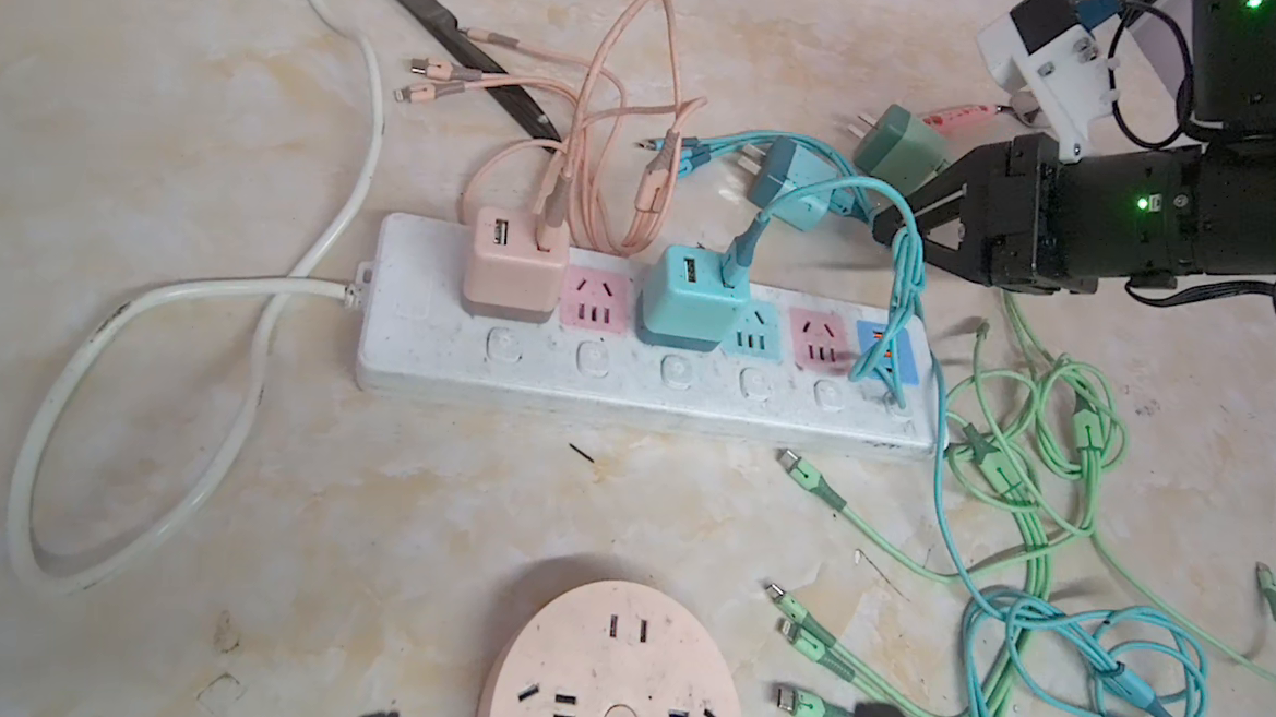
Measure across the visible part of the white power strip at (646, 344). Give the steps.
Actual span ≈ 29.1 cm
Edges: (365, 298), (925, 391)
Apparent span = √((925 − 365)² + (391 − 298)²) = 568 px
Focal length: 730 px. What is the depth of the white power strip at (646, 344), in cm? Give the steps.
Depth = focal length × actual span ÷ apparent span = 730 × 29.1 ÷ 568 = 37.4 cm
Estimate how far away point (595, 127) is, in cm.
45.3
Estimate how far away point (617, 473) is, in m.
0.354
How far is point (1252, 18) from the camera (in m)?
0.286
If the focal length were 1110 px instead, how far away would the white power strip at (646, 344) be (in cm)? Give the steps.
Depth = focal length × actual span ÷ apparent span = 1110 × 29.1 ÷ 568 = 56.9 cm
